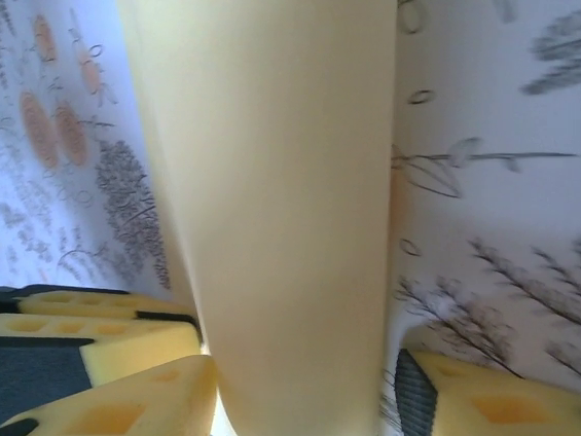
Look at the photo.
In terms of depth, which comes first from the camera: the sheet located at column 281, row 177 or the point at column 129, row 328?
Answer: the sheet located at column 281, row 177
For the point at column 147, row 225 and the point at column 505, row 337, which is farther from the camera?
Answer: the point at column 147, row 225
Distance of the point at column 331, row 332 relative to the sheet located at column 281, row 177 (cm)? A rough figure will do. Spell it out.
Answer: four centimetres
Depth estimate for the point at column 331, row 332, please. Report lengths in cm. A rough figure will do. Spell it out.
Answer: nine centimetres
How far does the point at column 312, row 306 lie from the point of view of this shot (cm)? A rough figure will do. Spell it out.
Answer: nine centimetres
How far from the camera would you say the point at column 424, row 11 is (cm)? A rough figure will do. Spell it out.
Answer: seven centimetres
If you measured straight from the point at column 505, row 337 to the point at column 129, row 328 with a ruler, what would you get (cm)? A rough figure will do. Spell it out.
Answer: eleven centimetres
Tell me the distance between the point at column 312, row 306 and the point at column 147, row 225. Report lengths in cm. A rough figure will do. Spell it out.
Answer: ten centimetres
